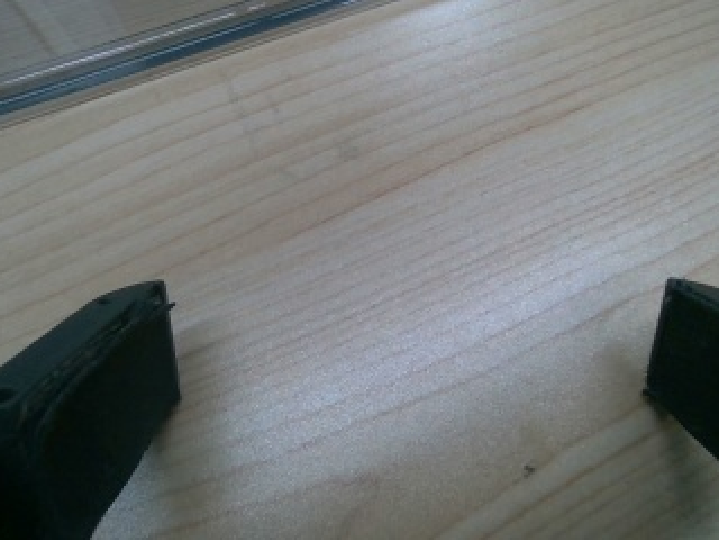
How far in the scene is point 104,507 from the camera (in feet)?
0.225

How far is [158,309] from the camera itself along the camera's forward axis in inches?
3.13

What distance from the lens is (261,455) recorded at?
9.3 cm

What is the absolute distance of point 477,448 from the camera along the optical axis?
0.303ft

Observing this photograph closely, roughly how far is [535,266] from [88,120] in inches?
4.77

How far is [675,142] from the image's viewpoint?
124mm

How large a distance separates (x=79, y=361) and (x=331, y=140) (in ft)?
0.271

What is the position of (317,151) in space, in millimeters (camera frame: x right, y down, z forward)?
(-11, -30, 124)

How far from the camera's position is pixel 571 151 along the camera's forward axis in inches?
4.84

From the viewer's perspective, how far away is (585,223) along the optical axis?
0.114 metres

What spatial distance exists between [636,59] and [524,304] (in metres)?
0.086

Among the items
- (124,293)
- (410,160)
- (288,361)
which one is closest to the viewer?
(124,293)

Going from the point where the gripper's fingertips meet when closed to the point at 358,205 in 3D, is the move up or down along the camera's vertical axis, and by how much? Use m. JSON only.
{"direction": "up", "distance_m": 0.023}

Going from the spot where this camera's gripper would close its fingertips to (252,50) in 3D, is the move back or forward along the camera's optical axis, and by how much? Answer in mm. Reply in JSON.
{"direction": "forward", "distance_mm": 28}

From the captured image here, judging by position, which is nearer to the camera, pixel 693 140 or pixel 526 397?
pixel 526 397

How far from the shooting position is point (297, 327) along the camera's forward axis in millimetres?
104

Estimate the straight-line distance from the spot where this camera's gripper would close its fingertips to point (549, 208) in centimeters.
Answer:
4.2

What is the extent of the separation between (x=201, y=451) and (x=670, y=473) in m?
0.088

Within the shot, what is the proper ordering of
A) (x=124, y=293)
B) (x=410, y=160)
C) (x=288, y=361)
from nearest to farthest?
(x=124, y=293)
(x=288, y=361)
(x=410, y=160)

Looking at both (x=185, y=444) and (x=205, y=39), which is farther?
(x=205, y=39)

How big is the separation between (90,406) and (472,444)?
6.6cm

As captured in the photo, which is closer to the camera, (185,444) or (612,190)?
(185,444)

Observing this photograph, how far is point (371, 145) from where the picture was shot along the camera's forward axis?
125 millimetres

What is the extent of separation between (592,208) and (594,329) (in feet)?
0.101

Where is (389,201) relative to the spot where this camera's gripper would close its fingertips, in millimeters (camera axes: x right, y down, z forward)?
(-2, -24, 4)

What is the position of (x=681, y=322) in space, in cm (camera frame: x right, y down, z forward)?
(5.2, 0.9, 7.8)

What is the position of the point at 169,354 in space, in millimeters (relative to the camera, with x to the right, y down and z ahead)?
(-33, 15, 85)
